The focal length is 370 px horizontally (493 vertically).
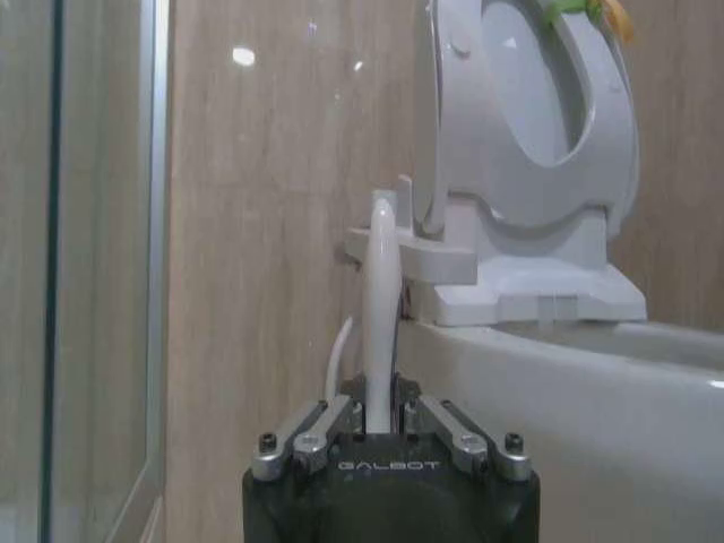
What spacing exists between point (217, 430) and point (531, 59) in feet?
2.719

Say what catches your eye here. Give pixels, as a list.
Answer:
- toilet brush [380,307]

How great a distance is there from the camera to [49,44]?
357 millimetres

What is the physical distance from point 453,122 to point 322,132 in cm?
39.8

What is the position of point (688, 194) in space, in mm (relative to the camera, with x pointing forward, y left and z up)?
(823, -735, 135)

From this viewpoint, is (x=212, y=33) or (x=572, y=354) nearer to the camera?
(x=572, y=354)

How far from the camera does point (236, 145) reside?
2.666ft

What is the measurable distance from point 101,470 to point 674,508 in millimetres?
709

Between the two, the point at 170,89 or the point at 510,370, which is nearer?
the point at 510,370

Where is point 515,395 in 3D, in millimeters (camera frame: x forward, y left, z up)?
(367, -152, -91)

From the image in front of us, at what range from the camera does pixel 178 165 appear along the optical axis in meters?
0.779

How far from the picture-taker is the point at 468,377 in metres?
0.415

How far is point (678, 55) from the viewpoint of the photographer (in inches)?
33.41

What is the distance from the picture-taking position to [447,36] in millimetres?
573

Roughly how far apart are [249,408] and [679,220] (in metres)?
1.024

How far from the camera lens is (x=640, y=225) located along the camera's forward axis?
36.39 inches

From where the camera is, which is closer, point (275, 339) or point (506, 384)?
point (506, 384)

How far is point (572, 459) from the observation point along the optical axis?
32.0 cm
